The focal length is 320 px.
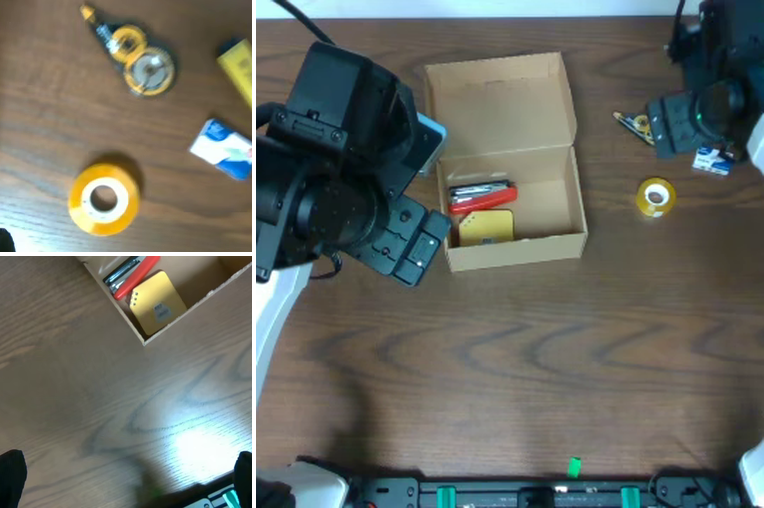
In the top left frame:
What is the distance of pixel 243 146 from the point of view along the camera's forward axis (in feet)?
0.86

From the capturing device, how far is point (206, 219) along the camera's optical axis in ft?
0.91

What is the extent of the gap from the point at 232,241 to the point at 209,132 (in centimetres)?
10.3

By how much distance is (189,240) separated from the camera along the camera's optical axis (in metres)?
0.28

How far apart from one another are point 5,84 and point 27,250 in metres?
0.14

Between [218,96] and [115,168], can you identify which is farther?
[218,96]

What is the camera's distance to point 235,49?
0.27 meters

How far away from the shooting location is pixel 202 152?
0.27m

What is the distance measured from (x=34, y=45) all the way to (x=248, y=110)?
19.2cm

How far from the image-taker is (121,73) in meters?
0.27

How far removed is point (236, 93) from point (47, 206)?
190mm

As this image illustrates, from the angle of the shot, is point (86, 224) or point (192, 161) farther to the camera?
point (192, 161)

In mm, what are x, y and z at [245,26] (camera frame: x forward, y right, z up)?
(282, 107, 89)

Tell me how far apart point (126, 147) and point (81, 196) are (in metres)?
0.06

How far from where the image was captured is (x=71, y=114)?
0.27 m

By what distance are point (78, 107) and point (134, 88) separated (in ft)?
0.16

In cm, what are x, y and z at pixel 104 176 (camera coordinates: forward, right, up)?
(25.5, -1.6, -4.0)

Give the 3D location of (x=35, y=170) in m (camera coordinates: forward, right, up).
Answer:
(0.269, -0.074, -0.037)

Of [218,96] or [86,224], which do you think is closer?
[86,224]

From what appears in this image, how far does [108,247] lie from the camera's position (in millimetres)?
272

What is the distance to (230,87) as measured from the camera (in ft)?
0.92
